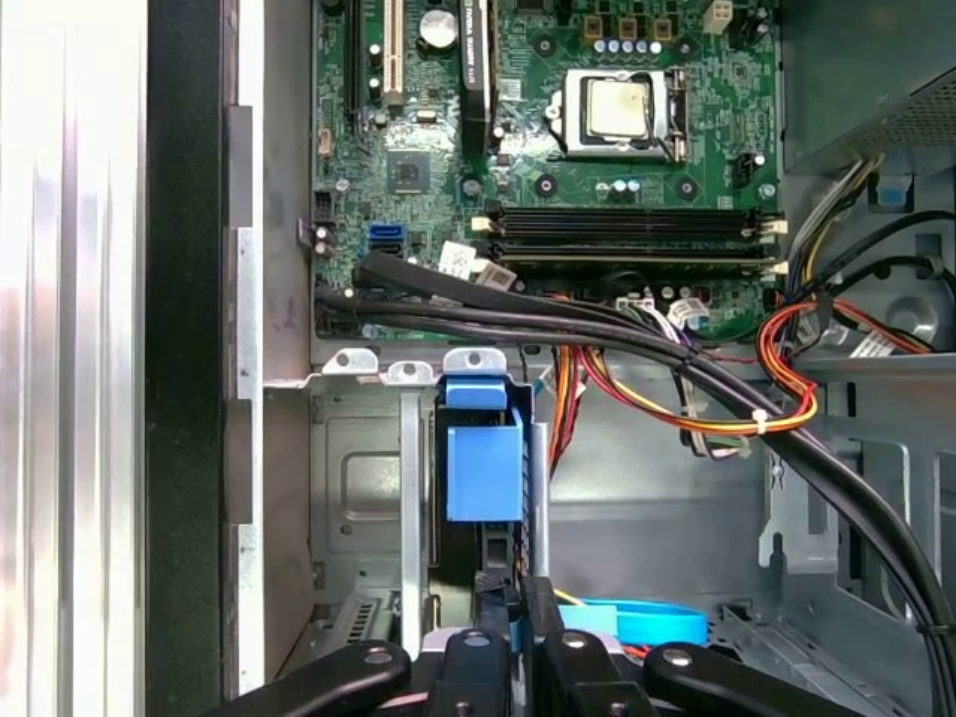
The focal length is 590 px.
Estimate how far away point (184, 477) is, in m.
0.14
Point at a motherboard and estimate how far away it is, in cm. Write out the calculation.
Location: (572, 148)
Edges: (314, 169), (777, 169)
Size in pixels = 777 - 314 = 463 px
Physical size ≈ 24.5 cm
Distance = focal length * physical size / size in pixels = 590 * 24.5 / 463 = 31.2 cm
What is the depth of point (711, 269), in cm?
29.0
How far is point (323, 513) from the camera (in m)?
0.31
